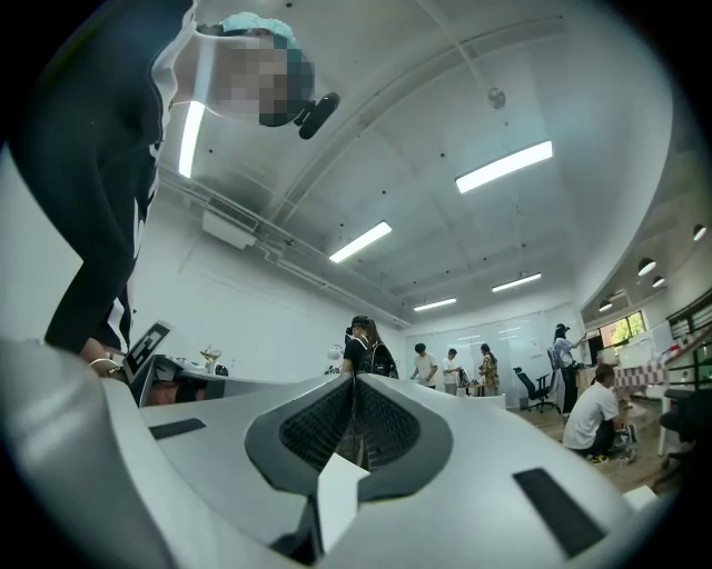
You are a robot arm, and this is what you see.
The spot at <404, 306> or the spot at <255, 358>: which one is farther away from the camera?
=> I think the spot at <404, 306>.
What is the true 3D distance from the spot at <404, 306> to the spot at <286, 375>?
=> approx 10.9 feet
depth check: the spot at <393, 349> beyond the spot at <234, 365>? (Y/N)
=> Y.
How much distance separates the camera from the spot at <365, 262>?
=> 13.6 feet from the camera.
How much distance separates the camera from the spot at <286, 375>?
=> The spot at <286, 375> sits about 9.4 feet away.
Straight-line distance, the spot at <264, 159> to the spot at <234, 365>?
=> My estimate is 10.6 feet.
Give me the depth of the spot at <264, 159>.
=> 6.0 feet from the camera.
